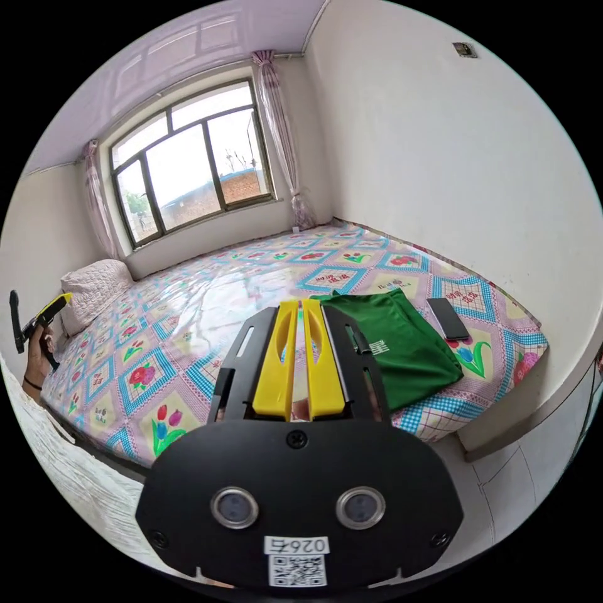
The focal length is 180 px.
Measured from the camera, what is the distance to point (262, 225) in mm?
2171

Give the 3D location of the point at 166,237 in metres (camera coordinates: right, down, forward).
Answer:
(-1.933, -0.945, 1.915)

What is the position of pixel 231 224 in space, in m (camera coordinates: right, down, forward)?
(-0.963, -1.067, 2.077)

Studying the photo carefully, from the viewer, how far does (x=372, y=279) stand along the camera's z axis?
2.645 feet

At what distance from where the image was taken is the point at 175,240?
77.77 inches

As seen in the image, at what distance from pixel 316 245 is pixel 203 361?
127.0 cm

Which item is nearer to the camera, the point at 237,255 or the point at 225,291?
the point at 225,291

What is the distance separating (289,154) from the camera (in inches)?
66.31

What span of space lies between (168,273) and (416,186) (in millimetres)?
2629

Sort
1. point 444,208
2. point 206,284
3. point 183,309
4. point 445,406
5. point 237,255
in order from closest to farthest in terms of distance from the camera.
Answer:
point 445,406
point 444,208
point 183,309
point 206,284
point 237,255

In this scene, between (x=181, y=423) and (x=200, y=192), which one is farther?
(x=200, y=192)

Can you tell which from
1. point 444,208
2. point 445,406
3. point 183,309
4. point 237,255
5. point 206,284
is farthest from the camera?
point 237,255

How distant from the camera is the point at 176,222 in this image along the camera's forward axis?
207.1cm

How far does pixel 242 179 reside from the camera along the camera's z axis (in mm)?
1980

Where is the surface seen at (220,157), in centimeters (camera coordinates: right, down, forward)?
(-113.4, -200.8, 173.0)

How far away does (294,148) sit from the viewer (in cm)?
163.9

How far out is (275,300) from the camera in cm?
81.1

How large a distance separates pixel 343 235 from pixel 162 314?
5.380 ft

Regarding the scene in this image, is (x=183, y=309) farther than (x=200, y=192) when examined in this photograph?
No

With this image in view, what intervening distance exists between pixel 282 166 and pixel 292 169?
13.6 centimetres

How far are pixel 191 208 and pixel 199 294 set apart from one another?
1889mm

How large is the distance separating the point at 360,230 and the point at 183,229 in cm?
225.4

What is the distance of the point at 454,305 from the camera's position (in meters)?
0.529
